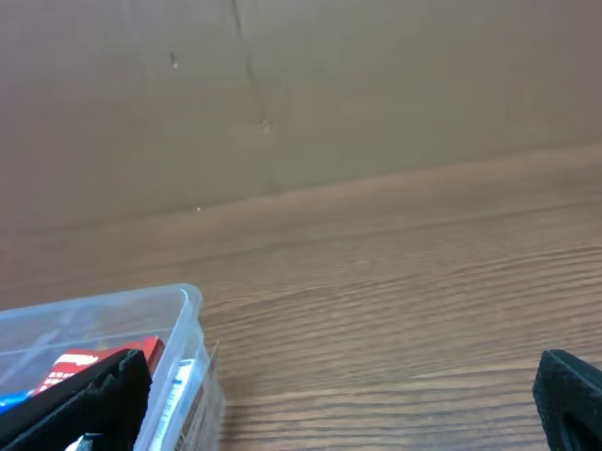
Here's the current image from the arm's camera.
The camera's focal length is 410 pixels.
Query: Need the left-right offset of the container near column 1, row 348 wrt the fingertips. Use m.
Result: left: 0.243
Query: How far should I advance the hand so its fingertips are level with the container, in m? Just the number.
Result: 0.154
